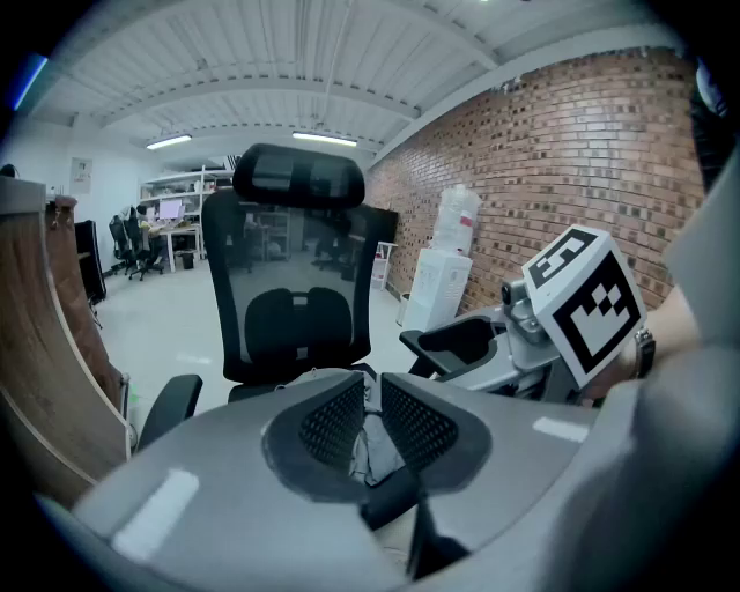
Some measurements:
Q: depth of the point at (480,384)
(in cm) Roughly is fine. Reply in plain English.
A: From the viewpoint of this photo, the point at (480,384) is 10cm away.
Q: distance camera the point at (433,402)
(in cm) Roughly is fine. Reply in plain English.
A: The point at (433,402) appears at a camera distance of 7cm.
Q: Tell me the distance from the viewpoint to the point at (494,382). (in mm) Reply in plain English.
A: The point at (494,382) has a depth from the camera of 92mm.
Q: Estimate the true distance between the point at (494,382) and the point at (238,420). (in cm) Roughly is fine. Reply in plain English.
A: Straight-line distance, the point at (494,382) to the point at (238,420): 14cm.
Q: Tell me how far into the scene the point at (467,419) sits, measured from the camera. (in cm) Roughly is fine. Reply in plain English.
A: From where the picture was taken, the point at (467,419) is about 5cm away.
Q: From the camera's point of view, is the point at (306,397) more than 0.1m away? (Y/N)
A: N
